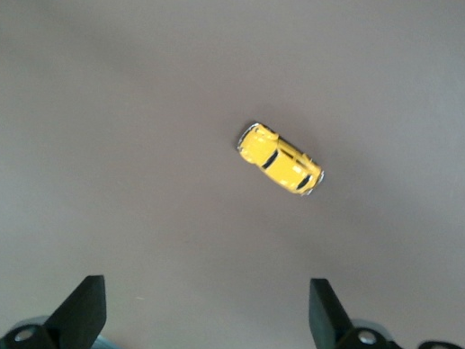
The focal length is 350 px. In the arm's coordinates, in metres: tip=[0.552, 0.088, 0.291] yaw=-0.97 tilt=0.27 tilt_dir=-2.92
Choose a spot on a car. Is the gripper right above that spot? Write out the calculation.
Car: pixel (280, 159)
Where the gripper would land: (245, 125)
Gap right in the image: about 0.043 m
Gap up in the image: about -0.032 m
Image right, in the arm's axes = (cos(yaw), sin(yaw)) = (cos(-0.97), sin(-0.97)) = (0.565, -0.825)
Image up, in the arm's axes = (-sin(yaw), cos(yaw)) = (0.825, 0.565)
Move = gap right * image right + gap up * image up = 0.043 * (0.565, -0.825) + (-0.032) * (0.825, 0.565) = (-0.002, -0.054) m
Target = tip + move = (0.552, 0.088) + (-0.002, -0.054) = (0.550, 0.034) m
Distance to move = sqrt((-0.002)^2 + (-0.054)^2) = 0.054 m
Lined up (within 0.02 m)? 0.054 >= 0.02, so no
